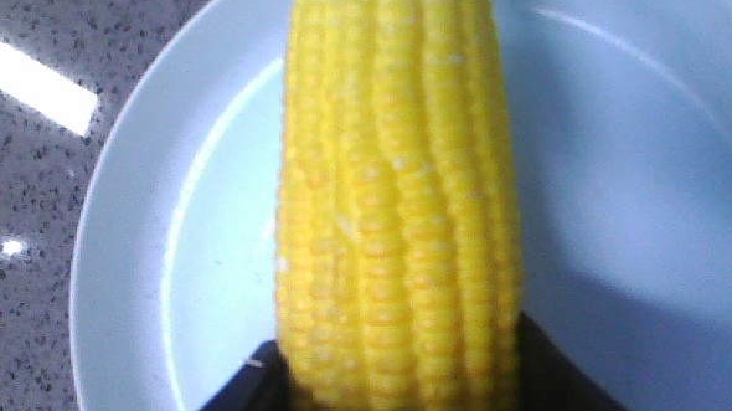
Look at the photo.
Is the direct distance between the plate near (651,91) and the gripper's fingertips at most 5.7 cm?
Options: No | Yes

No

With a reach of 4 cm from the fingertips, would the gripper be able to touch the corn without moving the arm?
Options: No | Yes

Yes

